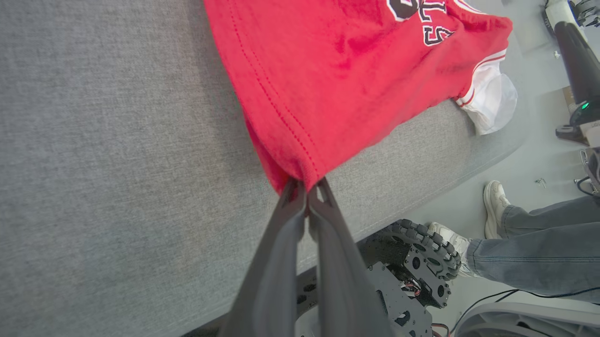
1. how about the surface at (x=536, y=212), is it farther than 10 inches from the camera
Yep
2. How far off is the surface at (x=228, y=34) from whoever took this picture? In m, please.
0.135 meters
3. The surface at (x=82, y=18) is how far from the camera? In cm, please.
10.9 centimeters
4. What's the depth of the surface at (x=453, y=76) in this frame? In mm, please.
250 millimeters
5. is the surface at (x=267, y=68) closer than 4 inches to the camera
Nope
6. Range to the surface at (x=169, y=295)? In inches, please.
5.0 inches
